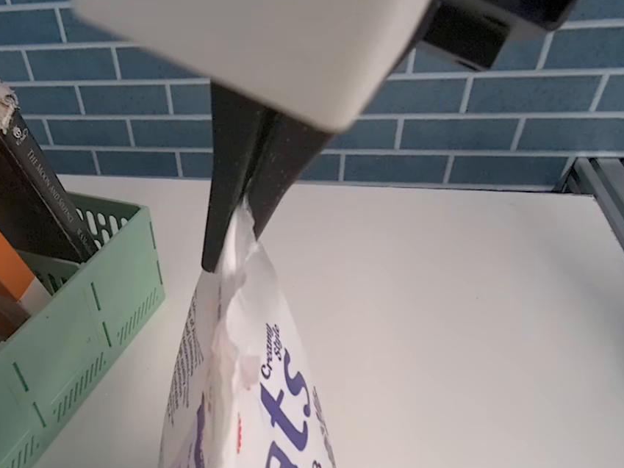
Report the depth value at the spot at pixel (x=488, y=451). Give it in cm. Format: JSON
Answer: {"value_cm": 33}
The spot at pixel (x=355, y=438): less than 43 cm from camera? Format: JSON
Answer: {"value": true}
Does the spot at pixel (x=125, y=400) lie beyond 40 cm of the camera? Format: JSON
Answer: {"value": false}
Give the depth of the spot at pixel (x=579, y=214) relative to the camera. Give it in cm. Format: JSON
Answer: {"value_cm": 57}
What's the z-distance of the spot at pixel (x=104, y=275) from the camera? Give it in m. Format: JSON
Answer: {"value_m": 0.33}
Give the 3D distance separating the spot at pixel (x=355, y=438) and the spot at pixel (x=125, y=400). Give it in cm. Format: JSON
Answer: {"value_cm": 16}
